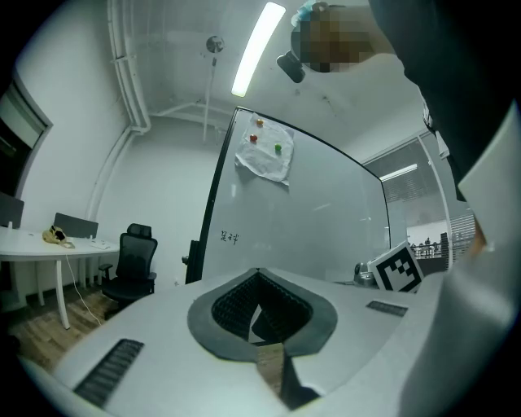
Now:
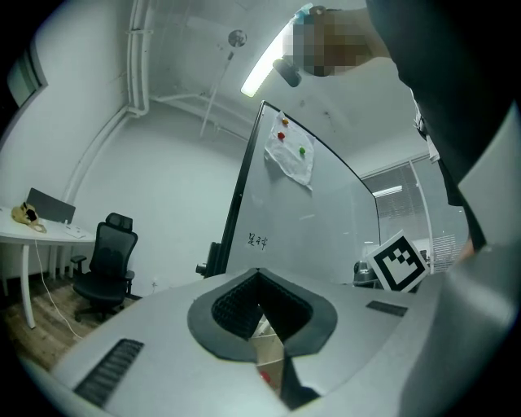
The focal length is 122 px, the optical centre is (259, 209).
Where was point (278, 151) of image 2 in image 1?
[250, 154]
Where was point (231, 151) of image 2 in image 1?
hidden
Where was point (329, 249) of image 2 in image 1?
[313, 242]
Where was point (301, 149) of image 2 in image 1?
[277, 146]
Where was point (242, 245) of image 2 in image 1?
[216, 242]
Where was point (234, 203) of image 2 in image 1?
[207, 208]
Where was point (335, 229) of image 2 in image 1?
[321, 221]
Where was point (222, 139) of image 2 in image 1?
hidden
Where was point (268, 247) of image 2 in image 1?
[239, 242]
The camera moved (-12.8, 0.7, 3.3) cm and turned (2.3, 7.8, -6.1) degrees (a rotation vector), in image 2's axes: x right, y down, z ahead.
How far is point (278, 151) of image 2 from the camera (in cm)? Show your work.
Same point in image 1: (250, 154)
Lens distortion: small
Without the rotation = (250, 154) rotated by (-2.3, -7.8, 6.1) degrees = (239, 157)
Parallax in x = 239 − 278 = -39 px
Pixels from centre = 239 − 259 = -20 px
Depth = (focal length × move right − pixels from centre × move ahead) ÷ parallax = (122 × (-12.8) − (-20) × 3.3) ÷ (-39) = (-1561.6 − (-66)) ÷ (-39) = -1495.6 ÷ (-39) = 38.3 cm
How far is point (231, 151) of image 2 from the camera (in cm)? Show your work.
Same point in image 1: hidden, so can't triangulate
Depth by eye ≈ 236.7 cm
